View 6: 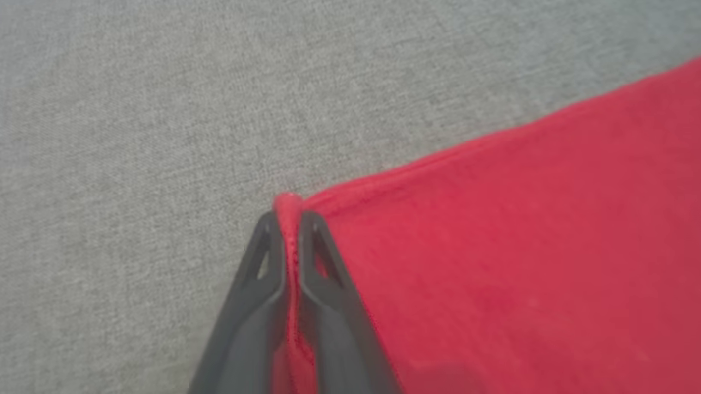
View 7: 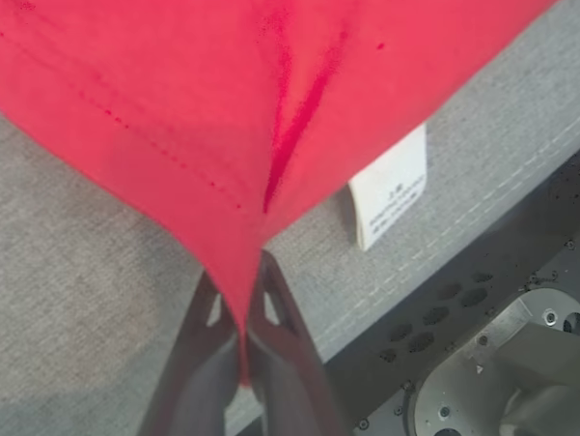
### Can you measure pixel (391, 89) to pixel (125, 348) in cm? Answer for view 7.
9.4

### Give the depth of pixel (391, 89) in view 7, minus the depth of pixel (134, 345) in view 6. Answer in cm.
2.7

